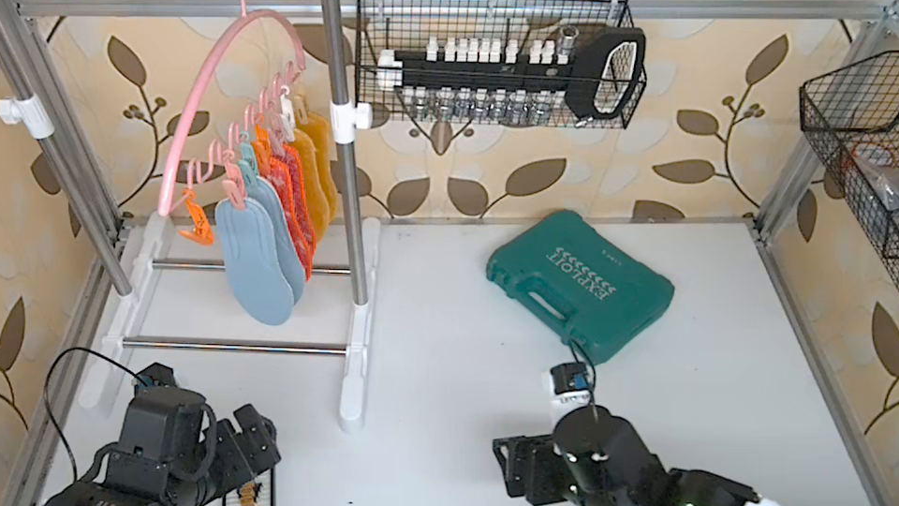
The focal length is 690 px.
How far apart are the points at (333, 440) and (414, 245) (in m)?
0.364
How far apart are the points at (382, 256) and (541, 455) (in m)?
0.561
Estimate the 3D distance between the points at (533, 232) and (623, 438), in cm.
61.9
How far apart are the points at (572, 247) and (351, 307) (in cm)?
37.4
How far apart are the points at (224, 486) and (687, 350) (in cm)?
73.5
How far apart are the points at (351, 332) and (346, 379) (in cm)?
8.8
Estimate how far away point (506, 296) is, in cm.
111.9
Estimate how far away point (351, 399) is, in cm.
96.6
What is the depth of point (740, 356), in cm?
104.9
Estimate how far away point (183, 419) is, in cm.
57.2
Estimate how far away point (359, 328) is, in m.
1.041
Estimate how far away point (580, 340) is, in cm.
101.4
